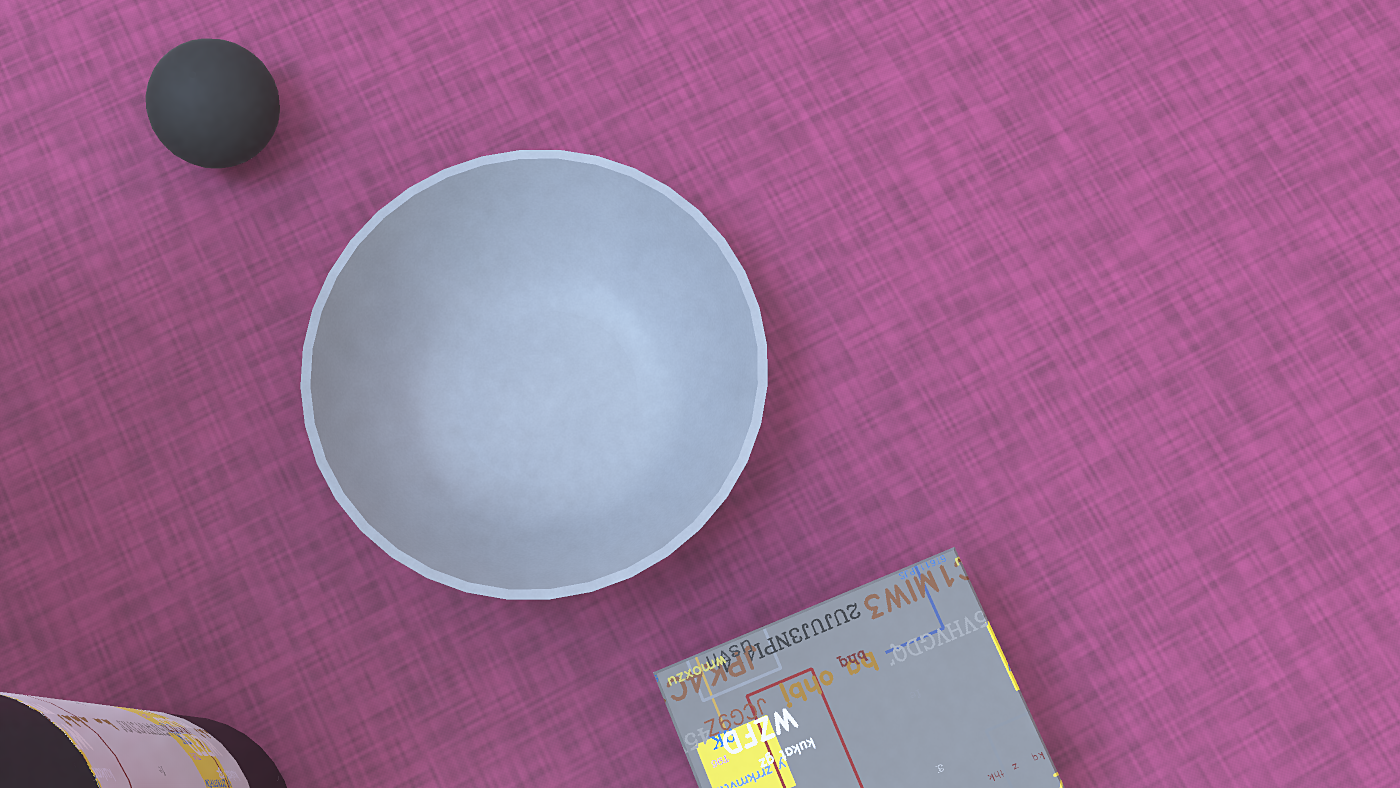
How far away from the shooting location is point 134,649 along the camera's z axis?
479 millimetres

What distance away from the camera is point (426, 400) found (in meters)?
0.493

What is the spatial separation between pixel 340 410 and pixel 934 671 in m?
0.197

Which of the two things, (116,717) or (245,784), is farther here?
(245,784)

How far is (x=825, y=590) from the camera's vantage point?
0.483m

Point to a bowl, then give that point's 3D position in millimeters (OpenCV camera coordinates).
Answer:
[534, 374], at (-55, -6, 497)

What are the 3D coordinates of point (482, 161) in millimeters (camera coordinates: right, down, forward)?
(-69, -73, 475)

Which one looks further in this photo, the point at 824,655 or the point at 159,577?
the point at 159,577

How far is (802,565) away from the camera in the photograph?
1.591 ft

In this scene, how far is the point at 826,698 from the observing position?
41.9 cm

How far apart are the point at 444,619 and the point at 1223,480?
257 mm

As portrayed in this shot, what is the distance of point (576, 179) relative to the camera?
0.481m

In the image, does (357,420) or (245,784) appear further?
(357,420)

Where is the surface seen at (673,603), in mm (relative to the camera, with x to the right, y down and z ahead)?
(-9, 67, 482)

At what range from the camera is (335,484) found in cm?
44.9

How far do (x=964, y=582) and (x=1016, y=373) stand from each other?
0.329ft

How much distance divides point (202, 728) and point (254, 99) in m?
0.201

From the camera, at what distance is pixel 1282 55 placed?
530mm
